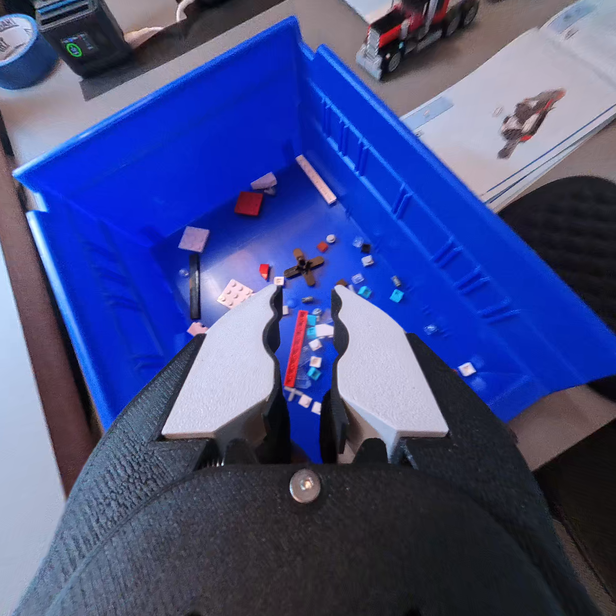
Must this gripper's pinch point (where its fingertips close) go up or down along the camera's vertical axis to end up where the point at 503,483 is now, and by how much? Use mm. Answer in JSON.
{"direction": "down", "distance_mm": 45}

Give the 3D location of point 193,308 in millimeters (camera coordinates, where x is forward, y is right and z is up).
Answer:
(235, -105, 0)

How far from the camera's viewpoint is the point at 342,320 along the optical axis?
0.100 meters

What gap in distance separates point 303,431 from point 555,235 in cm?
25.8

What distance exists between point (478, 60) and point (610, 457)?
40.9cm

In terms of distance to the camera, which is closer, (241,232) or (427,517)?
(427,517)

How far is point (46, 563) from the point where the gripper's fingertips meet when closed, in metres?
0.121

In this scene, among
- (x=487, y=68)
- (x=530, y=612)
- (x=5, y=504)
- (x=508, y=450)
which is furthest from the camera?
(x=487, y=68)

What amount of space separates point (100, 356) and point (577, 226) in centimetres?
34.9

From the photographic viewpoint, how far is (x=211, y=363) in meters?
0.082

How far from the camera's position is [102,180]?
191 mm

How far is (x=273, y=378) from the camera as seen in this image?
76 millimetres

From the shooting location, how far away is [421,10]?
0.251 m

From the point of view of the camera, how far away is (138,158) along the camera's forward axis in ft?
0.633

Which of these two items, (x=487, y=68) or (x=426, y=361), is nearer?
(x=426, y=361)

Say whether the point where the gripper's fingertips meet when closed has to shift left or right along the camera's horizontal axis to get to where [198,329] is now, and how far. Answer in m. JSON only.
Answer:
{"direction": "left", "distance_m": 0.096}

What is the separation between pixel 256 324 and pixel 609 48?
461mm

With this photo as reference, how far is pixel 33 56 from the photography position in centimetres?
32.3

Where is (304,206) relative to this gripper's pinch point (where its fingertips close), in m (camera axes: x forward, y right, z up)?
(0.113, -0.003, 0.091)

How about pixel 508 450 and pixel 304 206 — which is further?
pixel 304 206

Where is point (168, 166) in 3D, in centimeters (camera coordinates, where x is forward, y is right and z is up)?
(20.9, -11.2, 11.4)

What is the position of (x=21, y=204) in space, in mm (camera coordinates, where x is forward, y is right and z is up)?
(293, -324, 117)

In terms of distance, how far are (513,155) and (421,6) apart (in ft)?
0.552

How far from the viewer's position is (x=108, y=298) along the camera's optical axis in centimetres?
16.8

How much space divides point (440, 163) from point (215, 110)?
0.166m

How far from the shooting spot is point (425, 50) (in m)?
0.292

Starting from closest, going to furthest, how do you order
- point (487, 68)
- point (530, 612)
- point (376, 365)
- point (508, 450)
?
point (530, 612)
point (508, 450)
point (376, 365)
point (487, 68)
